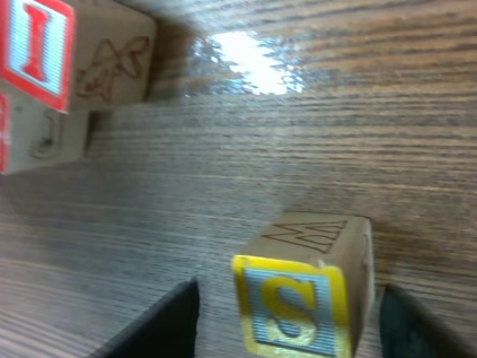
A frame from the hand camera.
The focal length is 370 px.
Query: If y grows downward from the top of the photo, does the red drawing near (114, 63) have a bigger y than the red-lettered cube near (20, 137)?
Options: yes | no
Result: no
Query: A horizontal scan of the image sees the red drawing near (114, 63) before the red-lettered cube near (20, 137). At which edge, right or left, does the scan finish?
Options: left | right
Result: left
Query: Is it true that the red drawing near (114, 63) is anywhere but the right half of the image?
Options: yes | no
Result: yes
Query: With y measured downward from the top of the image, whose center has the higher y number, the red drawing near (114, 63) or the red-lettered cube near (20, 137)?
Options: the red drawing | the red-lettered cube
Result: the red-lettered cube
